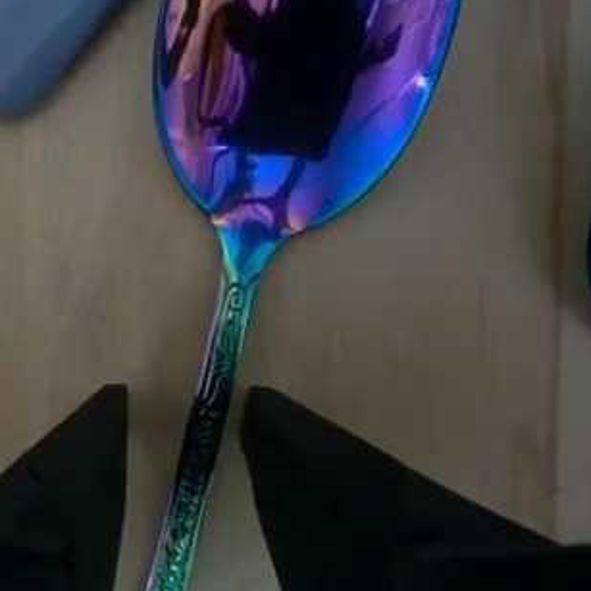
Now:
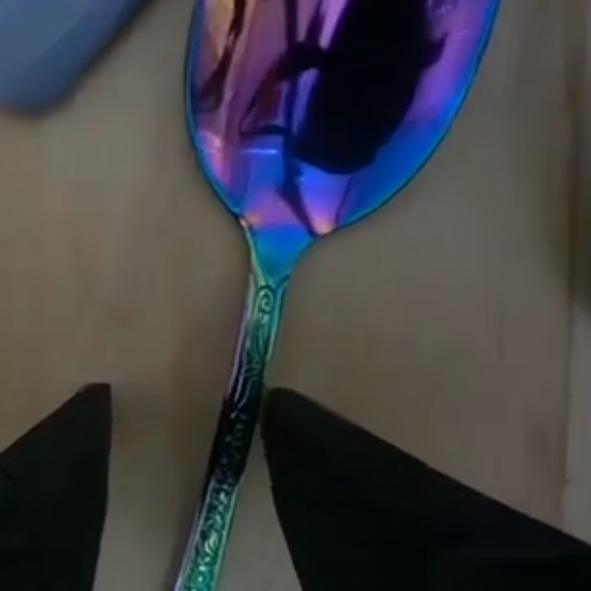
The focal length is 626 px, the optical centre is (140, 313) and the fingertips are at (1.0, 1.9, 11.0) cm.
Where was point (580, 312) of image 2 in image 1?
[567, 316]
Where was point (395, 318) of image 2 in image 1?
[373, 318]
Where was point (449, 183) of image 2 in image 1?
[427, 184]
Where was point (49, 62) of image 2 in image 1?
[26, 68]
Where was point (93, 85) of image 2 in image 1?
[71, 90]
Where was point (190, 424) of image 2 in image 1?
[162, 422]
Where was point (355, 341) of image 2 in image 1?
[330, 341]
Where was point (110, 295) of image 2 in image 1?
[85, 294]
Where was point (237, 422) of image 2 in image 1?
[206, 419]
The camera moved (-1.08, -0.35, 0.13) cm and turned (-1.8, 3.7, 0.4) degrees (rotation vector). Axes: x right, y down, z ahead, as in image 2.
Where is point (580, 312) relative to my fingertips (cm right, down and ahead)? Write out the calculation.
In image 1: (567, 316)
Lens distortion: small
Without the rotation = (567, 316) rotated by (1.8, -3.7, -0.4) degrees = (510, 294)
Parallax in x = 510 - 580 = -70 px
Pixels from centre = 510 - 140 = 370 px
Depth = (focal length × move right - pixels from centre × move ahead) / parallax = (626 × (-1.08) - 370 × 0.13) / (-70) = (-676.08 - 48.1) / (-70) = -724.18 / (-70) = 10.3 cm
Right of the camera = (x - centre x) × depth / focal length = (580 - 140) × 10.3 / 626 = 7.2 cm
Down from the camera = (y - centre y) × depth / focal length = (312 - 313) × 10.3 / 626 = 0.0 cm
From the fingertips = (right, down, depth) - fingertips = (7.2, 0.0, 10.3) - (1.0, 1.9, 11.0) = (6.2, -1.9, -0.7) cm
Between the fingers? no
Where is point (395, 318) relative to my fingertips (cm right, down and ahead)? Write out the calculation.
In image 1: (373, 318)
Lens distortion: small
Without the rotation = (373, 318) rotated by (1.8, -3.7, -0.4) degrees = (328, 297)
Parallax in x = 328 - 395 = -67 px
Pixels from centre = 328 - 140 = 188 px
Depth = (focal length × move right - pixels from centre × move ahead) / parallax = (626 × (-1.08) - 188 × 0.13) / (-67) = (-676.08 - 24.44) / (-67) = -700.52 / (-67) = 10.5 cm
Right of the camera = (x - centre x) × depth / focal length = (395 - 140) × 10.5 / 626 = 4.3 cm
Down from the camera = (y - centre y) × depth / focal length = (318 - 313) × 10.5 / 626 = 0.1 cm
From the fingertips = (right, down, depth) - fingertips = (4.3, 0.1, 10.5) - (1.0, 1.9, 11.0) = (3.3, -1.8, -0.5) cm
Between the fingers? no
